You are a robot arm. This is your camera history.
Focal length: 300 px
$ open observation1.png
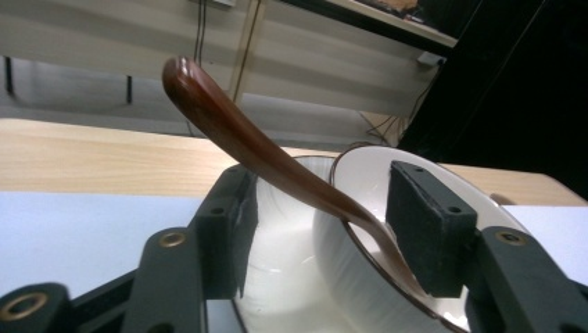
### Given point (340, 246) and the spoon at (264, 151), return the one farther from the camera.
point (340, 246)

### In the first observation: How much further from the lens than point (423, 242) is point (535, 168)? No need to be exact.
about 1.08m

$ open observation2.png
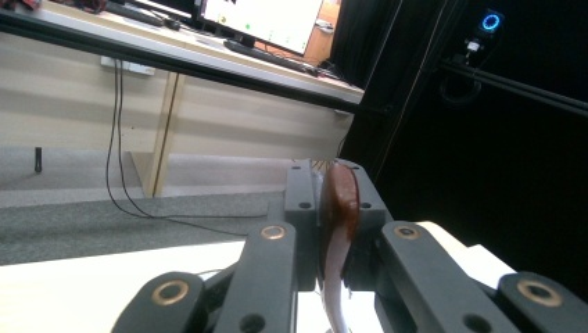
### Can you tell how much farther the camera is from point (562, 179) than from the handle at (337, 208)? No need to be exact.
about 0.94m

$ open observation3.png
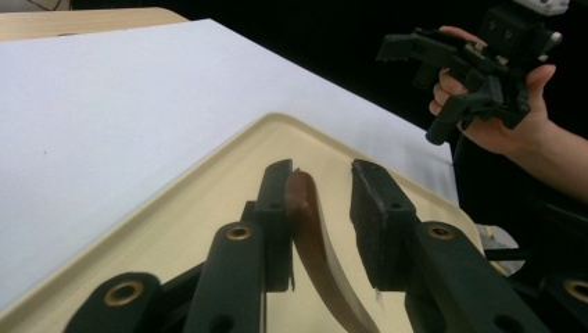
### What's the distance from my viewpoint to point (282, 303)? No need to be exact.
about 0.19m

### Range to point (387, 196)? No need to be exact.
about 0.08m

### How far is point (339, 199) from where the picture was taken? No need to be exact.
about 0.30m

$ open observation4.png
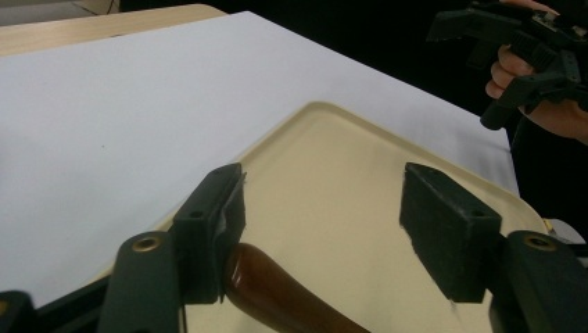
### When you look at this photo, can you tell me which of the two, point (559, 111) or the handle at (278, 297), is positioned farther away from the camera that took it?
point (559, 111)

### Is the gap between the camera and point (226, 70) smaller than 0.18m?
no

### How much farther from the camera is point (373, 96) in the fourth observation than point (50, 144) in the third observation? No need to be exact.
0.22m

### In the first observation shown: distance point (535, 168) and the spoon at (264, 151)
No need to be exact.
about 1.46m

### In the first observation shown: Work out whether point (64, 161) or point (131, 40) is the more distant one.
point (131, 40)

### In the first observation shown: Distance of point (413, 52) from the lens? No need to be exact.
about 1.55m

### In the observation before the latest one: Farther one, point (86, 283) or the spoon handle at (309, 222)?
point (86, 283)

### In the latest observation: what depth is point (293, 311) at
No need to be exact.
about 0.08m

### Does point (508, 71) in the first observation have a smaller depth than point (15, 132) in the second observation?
no

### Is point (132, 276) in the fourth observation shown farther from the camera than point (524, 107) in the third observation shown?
no

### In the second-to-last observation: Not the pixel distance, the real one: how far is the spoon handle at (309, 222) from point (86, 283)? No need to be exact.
about 0.14m

